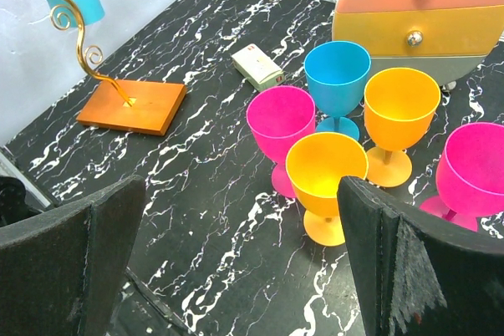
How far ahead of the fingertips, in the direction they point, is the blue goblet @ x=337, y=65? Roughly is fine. The approach depth from the fingertips to the blue goblet @ x=337, y=65 is about 30 centimeters.
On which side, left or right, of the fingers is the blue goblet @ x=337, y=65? To line up with the blue goblet @ x=337, y=65, the gripper must shift right.
